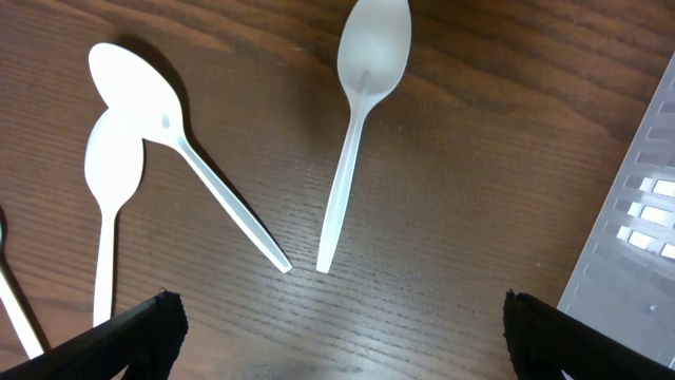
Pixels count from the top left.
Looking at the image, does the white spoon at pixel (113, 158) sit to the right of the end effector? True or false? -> false
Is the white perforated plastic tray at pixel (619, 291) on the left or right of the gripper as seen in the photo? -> right
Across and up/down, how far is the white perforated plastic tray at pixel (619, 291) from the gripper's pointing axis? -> right by 145 millimeters, down by 52 millimeters
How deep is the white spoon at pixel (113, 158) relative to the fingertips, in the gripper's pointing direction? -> 128 millimeters
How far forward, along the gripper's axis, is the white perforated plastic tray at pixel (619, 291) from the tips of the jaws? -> 64 millimeters
